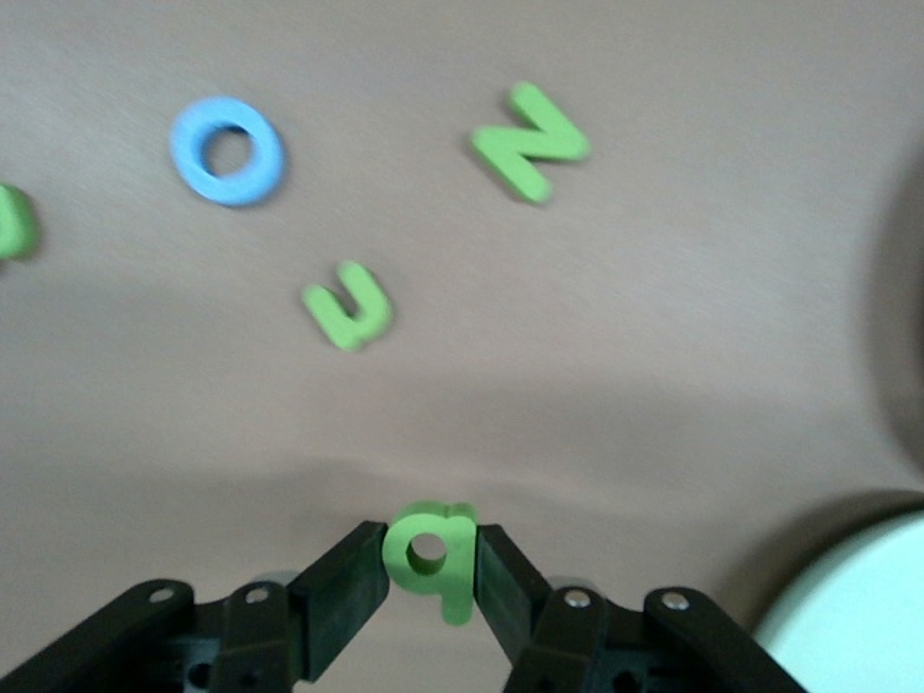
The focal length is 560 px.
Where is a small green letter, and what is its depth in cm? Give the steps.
Pixel: (448, 576)
Endpoints: (383, 559), (474, 564)
Size in pixels = sqrt((474 - 383)^2 + (564 - 559)^2) = 91 px
Physical size ≈ 2.4 cm
Depth = focal length * physical size / size in pixels = 560 * 2.4 / 91 = 14.8 cm
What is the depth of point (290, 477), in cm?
20.2
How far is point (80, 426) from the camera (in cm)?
19.0
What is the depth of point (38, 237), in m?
0.182
